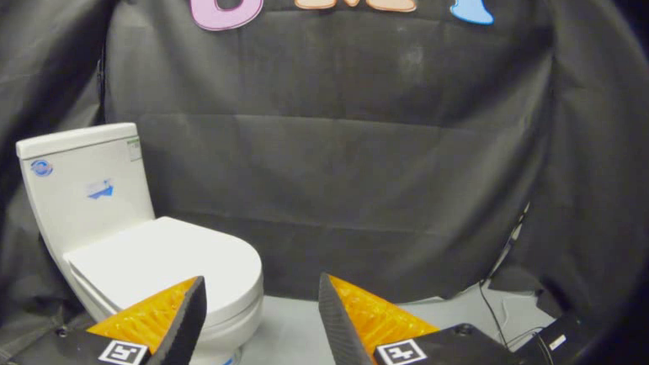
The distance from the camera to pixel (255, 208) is 86.1 cm.
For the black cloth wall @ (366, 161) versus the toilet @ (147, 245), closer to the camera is the toilet.
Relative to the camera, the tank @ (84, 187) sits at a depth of 46.3 cm.
